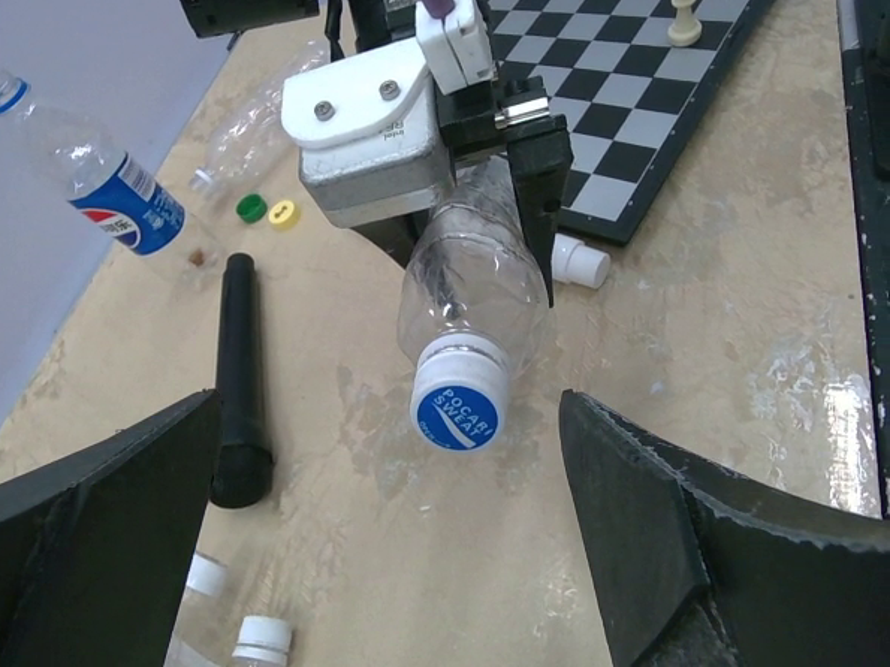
- Where does the bottle @ (71,147) sit laterally compared with the fingertips? Use m. Just the number. Use signs: + is right.
= -0.252
- Along the tool's pointing axis, how far past the tip is the white cap @ (462,379)? Use m. Just the number.
= 0.019
- In which direction and by how much should the end effector translate sideways to align with the white cap @ (462,379)? Use m. Just the number. Positive means right.
= 0.021
- find the forward offset of the bottle @ (71,147) from the fingertips along the approach axis
Use m. Just the number.
= 0.302
